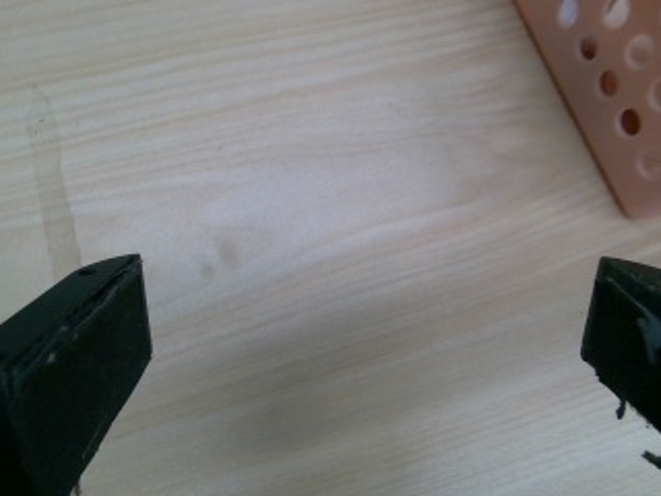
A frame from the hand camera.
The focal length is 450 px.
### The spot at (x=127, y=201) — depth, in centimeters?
roughly 15.5 cm

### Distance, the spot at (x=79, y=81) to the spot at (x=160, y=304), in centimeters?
roughly 9.2 cm

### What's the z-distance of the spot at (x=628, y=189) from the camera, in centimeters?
roughly 15.4 cm

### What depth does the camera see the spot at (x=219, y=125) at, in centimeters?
roughly 16.5 cm

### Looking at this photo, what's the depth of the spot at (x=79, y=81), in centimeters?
roughly 16.7 cm

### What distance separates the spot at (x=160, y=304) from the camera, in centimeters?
roughly 14.6 cm

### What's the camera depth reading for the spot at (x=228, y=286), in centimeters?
roughly 14.9 cm

